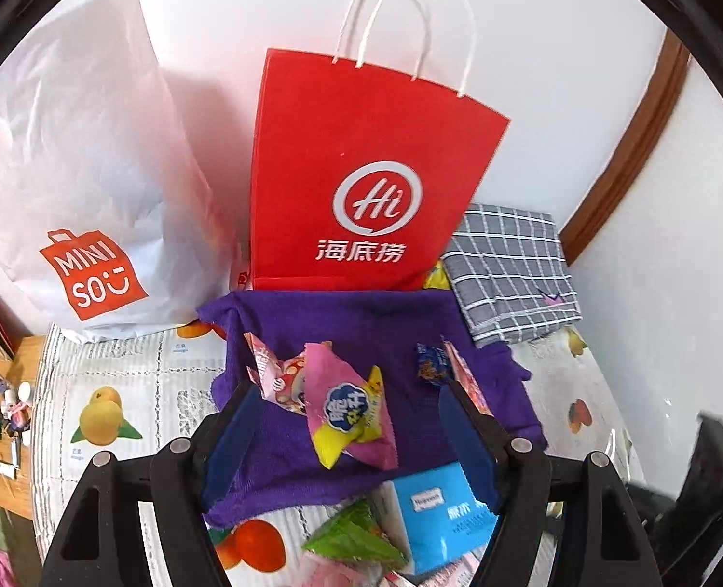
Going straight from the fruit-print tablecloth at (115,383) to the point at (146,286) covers 0.12 meters.
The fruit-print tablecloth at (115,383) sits 0.22 meters from the camera.
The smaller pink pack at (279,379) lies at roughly 0.23 meters from the camera.
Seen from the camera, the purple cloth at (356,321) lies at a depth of 0.35 meters.
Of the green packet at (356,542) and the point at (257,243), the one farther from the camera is the point at (257,243).
